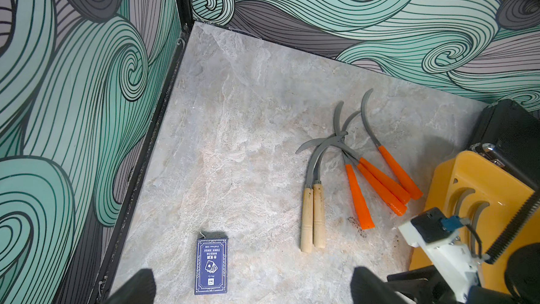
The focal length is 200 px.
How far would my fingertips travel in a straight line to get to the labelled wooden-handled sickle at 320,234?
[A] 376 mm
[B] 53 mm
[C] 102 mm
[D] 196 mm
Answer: A
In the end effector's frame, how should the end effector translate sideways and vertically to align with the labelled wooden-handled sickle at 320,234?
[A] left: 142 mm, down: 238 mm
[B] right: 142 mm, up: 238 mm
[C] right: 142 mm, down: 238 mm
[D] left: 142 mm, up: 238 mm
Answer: C
